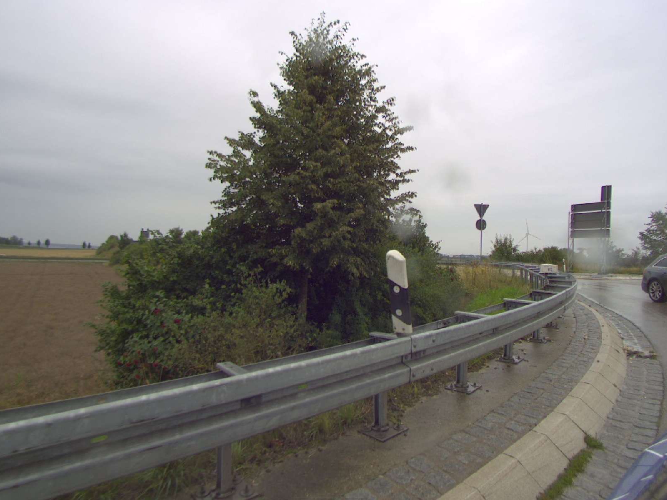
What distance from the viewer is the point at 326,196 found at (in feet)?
27.2

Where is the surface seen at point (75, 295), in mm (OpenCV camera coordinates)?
(-43035, 7239, 68379)

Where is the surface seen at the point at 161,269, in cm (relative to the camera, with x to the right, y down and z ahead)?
(-371, 41, 886)

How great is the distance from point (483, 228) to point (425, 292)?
13.4m

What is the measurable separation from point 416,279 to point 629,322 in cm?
452

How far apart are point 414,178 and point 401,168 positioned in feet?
1.76

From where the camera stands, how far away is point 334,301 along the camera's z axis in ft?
32.4

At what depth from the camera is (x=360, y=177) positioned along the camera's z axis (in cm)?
862

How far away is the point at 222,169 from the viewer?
8022 millimetres

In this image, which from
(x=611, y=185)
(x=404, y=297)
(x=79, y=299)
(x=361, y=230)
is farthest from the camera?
(x=79, y=299)

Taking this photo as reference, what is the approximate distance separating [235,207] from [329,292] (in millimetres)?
3426

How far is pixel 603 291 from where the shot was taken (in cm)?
1420

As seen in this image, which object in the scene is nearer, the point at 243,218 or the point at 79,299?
the point at 243,218

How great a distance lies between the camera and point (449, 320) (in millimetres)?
11445

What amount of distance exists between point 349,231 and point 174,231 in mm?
4842

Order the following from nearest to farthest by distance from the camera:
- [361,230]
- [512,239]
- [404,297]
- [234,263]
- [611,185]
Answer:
[361,230] → [234,263] → [404,297] → [611,185] → [512,239]

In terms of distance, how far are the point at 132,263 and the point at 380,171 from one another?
603 cm

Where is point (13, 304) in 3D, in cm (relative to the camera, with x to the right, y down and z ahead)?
(-4505, 739, 5749)

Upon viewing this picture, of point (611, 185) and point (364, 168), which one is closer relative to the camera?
point (364, 168)

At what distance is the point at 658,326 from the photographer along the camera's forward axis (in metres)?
7.78

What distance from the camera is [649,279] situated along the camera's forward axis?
40.4ft

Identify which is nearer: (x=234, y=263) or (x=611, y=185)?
(x=234, y=263)

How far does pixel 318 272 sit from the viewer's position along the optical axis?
979 cm
